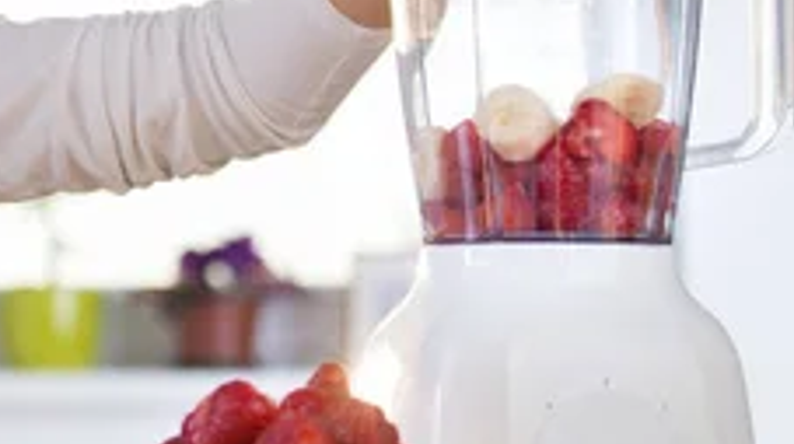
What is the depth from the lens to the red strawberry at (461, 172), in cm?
206.2
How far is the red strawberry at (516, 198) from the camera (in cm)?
203.3
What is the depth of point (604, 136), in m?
2.04
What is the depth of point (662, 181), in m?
2.04
